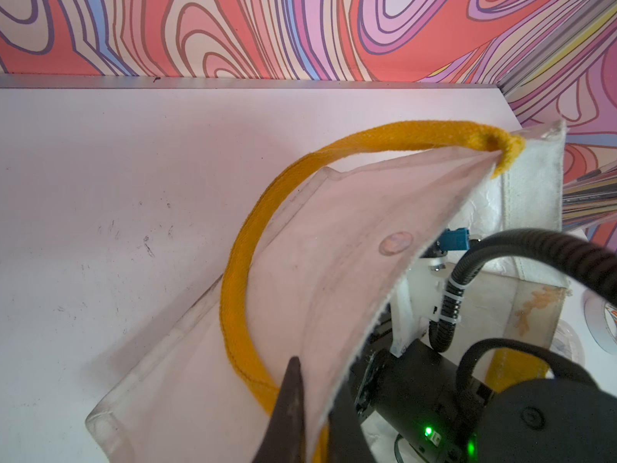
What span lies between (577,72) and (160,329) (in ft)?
3.036

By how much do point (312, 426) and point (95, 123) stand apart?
0.399 m

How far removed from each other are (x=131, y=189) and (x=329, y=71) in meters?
0.387

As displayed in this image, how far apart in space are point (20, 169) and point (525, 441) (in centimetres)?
44.8

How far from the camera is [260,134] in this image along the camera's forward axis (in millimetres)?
383

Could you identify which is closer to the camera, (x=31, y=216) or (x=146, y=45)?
(x=31, y=216)

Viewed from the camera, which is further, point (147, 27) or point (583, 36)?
point (583, 36)

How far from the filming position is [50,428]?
0.712 feet

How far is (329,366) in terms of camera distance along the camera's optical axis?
0.078m

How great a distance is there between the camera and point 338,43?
43.8 cm

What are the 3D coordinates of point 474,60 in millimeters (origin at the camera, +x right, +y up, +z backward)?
(380, 367, -590)

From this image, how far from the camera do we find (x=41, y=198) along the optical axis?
0.269 metres

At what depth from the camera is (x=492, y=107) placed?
0.616m

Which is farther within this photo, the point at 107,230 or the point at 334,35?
the point at 334,35

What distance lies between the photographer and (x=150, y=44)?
343 mm

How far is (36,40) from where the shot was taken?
11.68 inches

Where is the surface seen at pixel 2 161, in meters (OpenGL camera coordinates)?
(-0.325, 0.070, -0.269)

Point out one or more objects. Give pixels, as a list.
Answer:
- yellow handle (239, 261)
